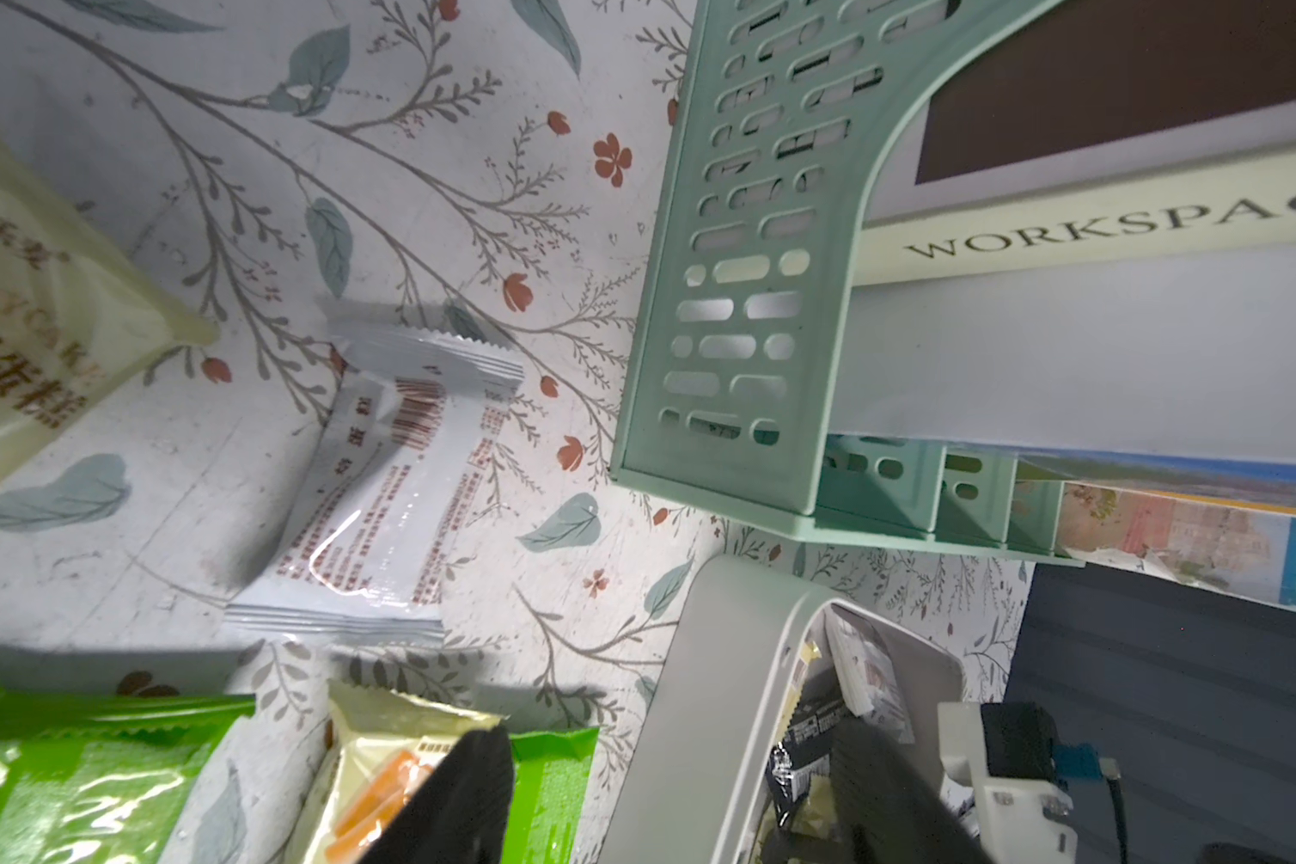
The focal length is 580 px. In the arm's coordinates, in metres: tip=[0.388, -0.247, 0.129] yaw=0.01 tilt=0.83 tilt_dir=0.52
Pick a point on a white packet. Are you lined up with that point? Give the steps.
White packet: at (427, 388)
Spot straight below the gripper: (432, 594)
Offset right in the image ≈ 0.000 m
Offset up in the image ≈ 0.054 m
Image right, in the arm's axes = (cos(yaw), sin(yaw)) = (cos(0.01), sin(0.01)) = (1.000, 0.010)
Image up, in the arm's axes = (-sin(yaw), cos(yaw)) = (-0.010, 1.000)
Move = offset right × image right + offset up × image up = 0.000 × (1.000, 0.010) + 0.054 × (-0.010, 1.000) = (-0.001, 0.054) m
New position = tip + move = (0.388, -0.247) + (-0.001, 0.054) = (0.387, -0.193) m
Length of the move = √((-0.001)² + 0.054²) = 0.054 m
Lined up (within 0.02 m)? 0.054 ≥ 0.02, so no
